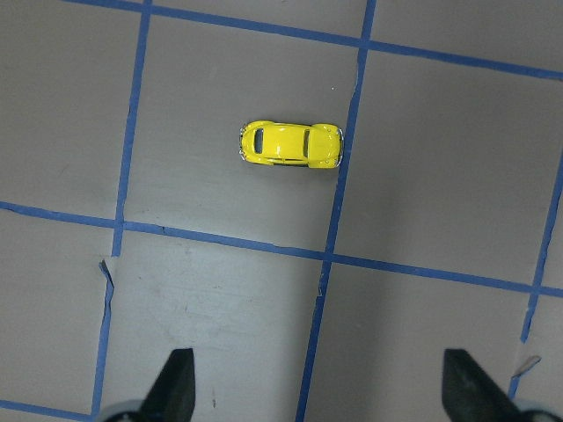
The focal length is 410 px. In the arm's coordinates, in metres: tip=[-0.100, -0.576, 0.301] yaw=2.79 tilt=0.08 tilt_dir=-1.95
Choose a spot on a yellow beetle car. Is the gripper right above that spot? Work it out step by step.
Yellow beetle car: at (268, 142)
Where the gripper would land: (296, 252)
Offset right in the image ≈ -0.027 m
Offset up in the image ≈ 0.121 m
Image right, in the arm's axes = (cos(yaw), sin(yaw)) = (cos(2.79), sin(2.79)) = (-0.939, 0.344)
Image up, in the arm's axes = (-sin(yaw), cos(yaw)) = (-0.344, -0.939)
Move = offset right · image right + offset up · image up = -0.027 · (-0.939, 0.344) + 0.121 · (-0.344, -0.939) = (-0.016, -0.123) m
Target = tip + move = (-0.100, -0.576) + (-0.016, -0.123) = (-0.116, -0.699) m
Distance to move = √((-0.016)² + (-0.123)²) = 0.124 m
Lined up (within 0.02 m)? 0.124 ≥ 0.02, so no
